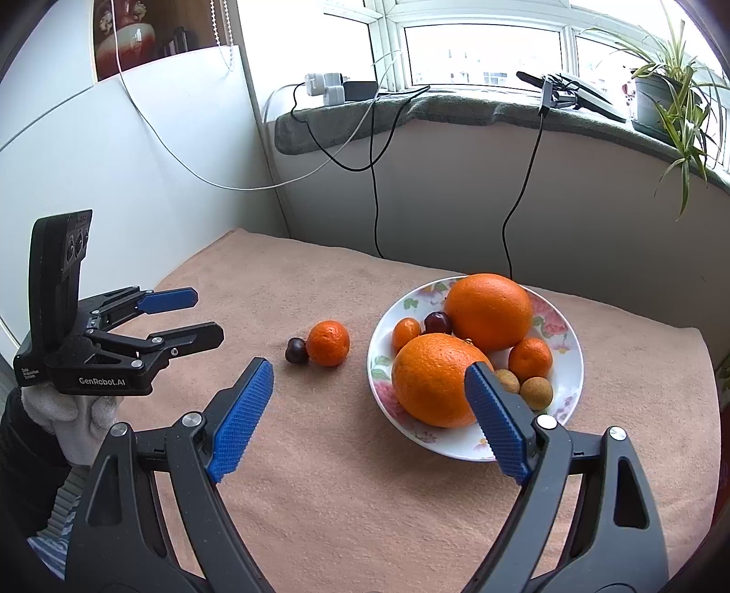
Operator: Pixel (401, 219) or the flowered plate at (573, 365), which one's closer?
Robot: The flowered plate at (573, 365)
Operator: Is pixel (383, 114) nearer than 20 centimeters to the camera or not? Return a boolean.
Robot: False
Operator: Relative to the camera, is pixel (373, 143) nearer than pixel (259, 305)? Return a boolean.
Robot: False
